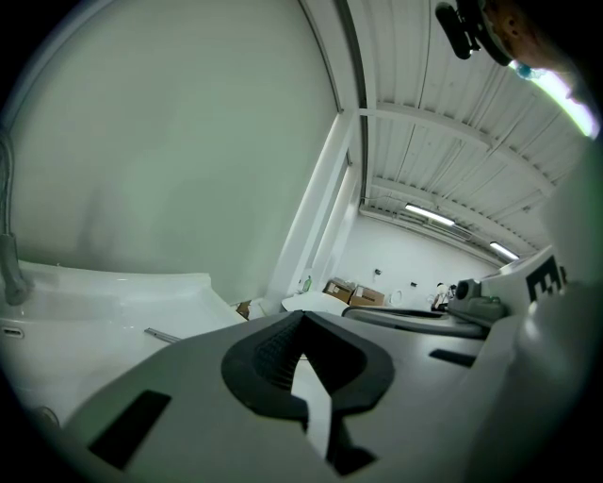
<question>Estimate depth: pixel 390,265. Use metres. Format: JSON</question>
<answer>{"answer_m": 3.84}</answer>
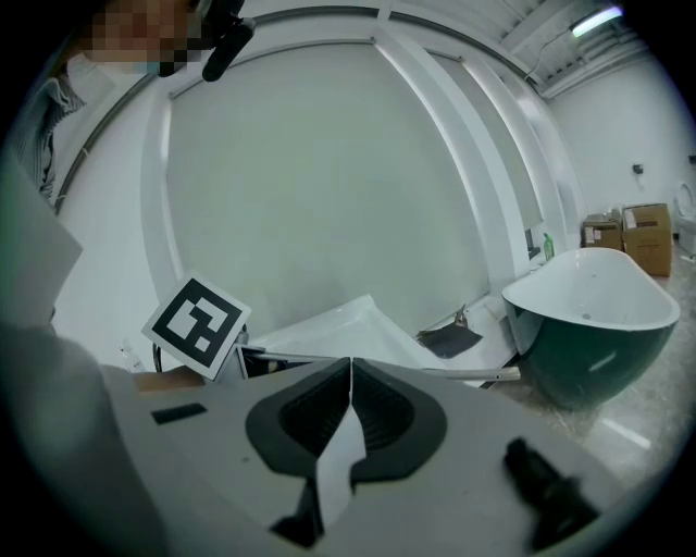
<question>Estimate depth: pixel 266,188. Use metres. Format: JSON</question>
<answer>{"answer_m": 0.63}</answer>
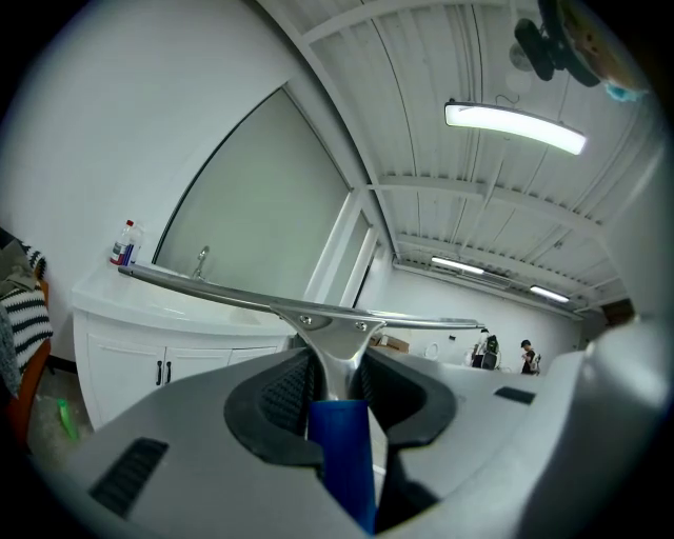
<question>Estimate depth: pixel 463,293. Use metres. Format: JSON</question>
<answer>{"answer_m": 3.86}</answer>
